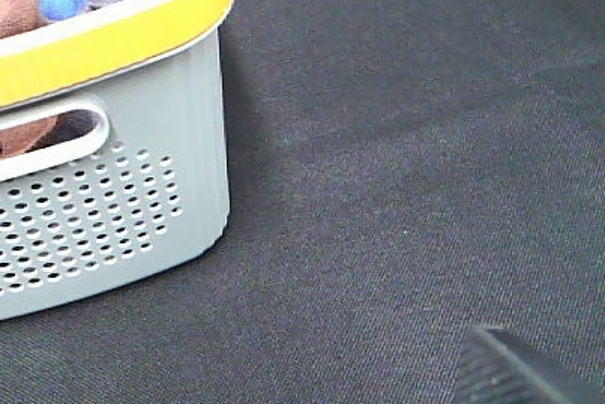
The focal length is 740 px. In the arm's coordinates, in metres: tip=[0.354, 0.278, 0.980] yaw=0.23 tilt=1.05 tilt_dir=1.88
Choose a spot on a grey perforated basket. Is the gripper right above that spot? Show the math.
Grey perforated basket: pixel (41, 238)
Going straight down, the gripper lands: below the picture
Offset right in the picture ≈ -0.110 m
Offset up in the picture ≈ 0.165 m
Picture right, in the arm's axes = (cos(yaw), sin(yaw)) = (cos(0.23), sin(0.23)) = (0.974, 0.228)
Picture up, in the arm's axes = (-sin(yaw), cos(yaw)) = (-0.228, 0.974)
Move = offset right · picture right + offset up · picture up = -0.110 · (0.974, 0.228) + 0.165 · (-0.228, 0.974) = (-0.145, 0.136) m
Goal = tip + move = (0.354, 0.278) + (-0.145, 0.136) = (0.209, 0.414) m
Distance to move = √((-0.145)² + 0.136²) = 0.199 m
Lined up (within 0.02 m)? 0.199 ≥ 0.02, so no
